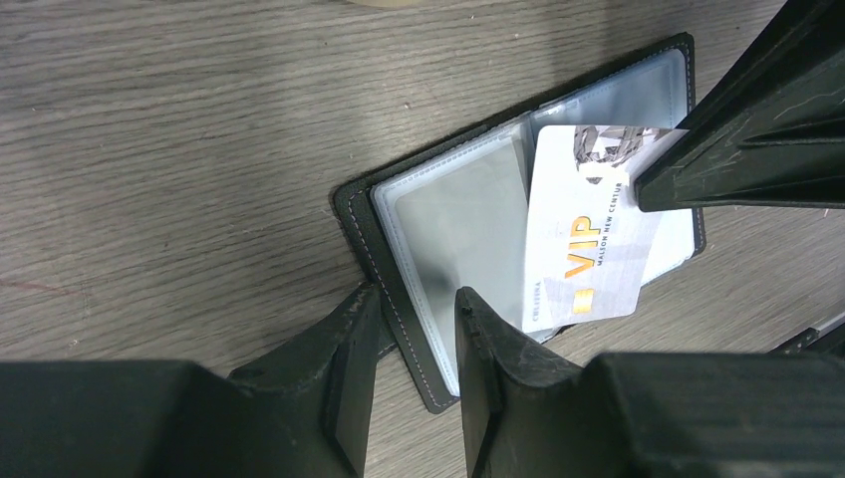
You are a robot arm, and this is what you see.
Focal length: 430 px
**The card holder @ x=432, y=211 within 5 centimeters of the fingers' ends?**
Yes

